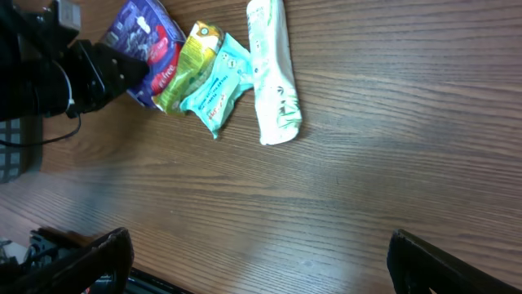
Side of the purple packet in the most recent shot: left.
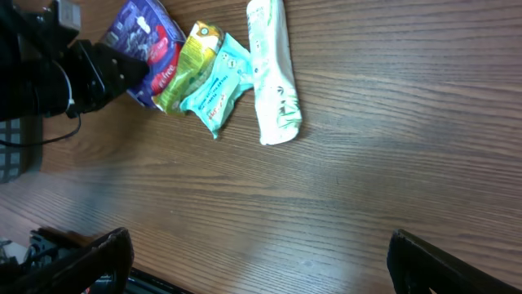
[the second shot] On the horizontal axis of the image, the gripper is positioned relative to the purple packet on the right.
